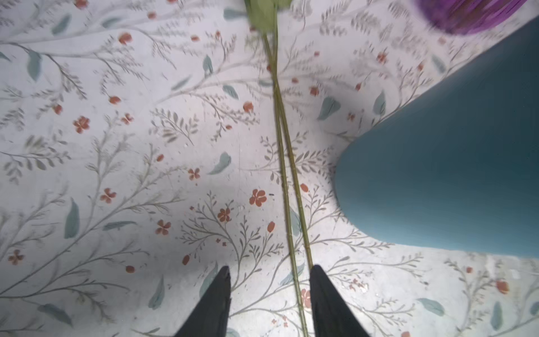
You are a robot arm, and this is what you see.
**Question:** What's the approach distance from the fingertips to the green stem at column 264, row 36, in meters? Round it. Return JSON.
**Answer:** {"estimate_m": 0.21}

